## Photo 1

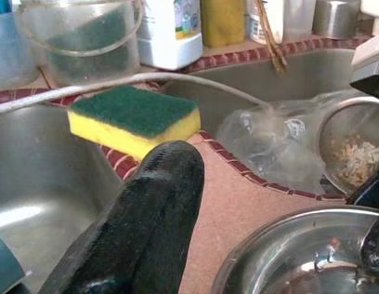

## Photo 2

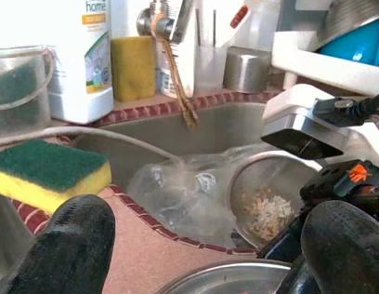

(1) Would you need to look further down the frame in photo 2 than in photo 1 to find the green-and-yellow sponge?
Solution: Yes
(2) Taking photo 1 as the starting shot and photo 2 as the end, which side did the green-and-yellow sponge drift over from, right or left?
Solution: Right
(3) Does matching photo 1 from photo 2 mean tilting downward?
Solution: Yes
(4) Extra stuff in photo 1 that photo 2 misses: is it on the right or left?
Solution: Left
